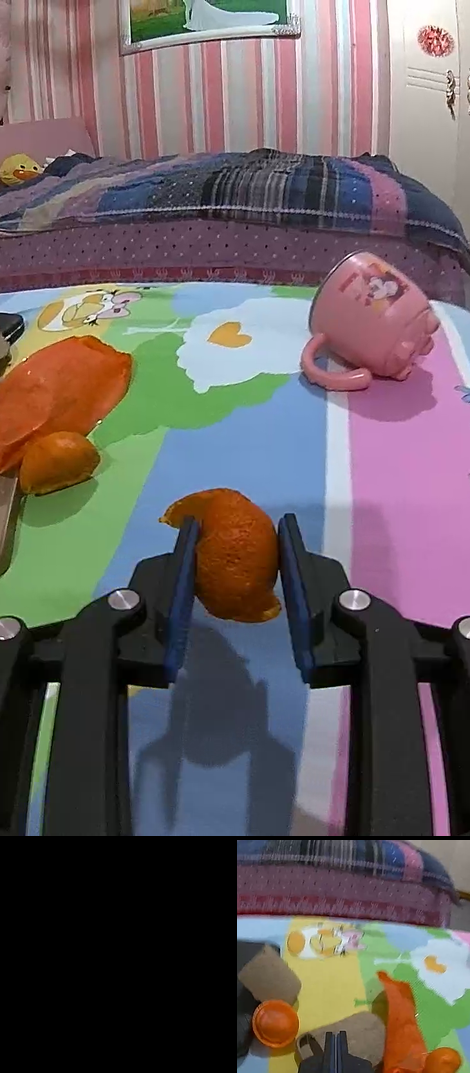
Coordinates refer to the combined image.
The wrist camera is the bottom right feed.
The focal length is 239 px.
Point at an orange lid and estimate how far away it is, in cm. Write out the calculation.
Location: (276, 1023)
Endpoints: (269, 1047), (280, 1000)
Apparent span = √((280 - 269)² + (1047 - 1000)²) = 48 px
Actual span ≈ 4.2 cm
Distance = focal length × actual span / apparent span = 239 × 4.2 / 48 = 20.9 cm
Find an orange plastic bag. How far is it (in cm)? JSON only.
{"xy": [403, 1036], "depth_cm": 17.2}
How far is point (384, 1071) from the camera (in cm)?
15.6
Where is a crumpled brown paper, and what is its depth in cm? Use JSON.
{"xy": [354, 1040], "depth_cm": 16.8}
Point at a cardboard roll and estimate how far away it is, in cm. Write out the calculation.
Location: (270, 978)
Endpoints: (252, 958), (295, 1004)
Apparent span = √((295 - 252)² + (1004 - 958)²) = 63 px
Actual span ≈ 5.9 cm
Distance = focal length × actual span / apparent span = 239 × 5.9 / 63 = 22.4 cm
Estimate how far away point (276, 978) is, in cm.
21.4
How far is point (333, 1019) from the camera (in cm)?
23.1
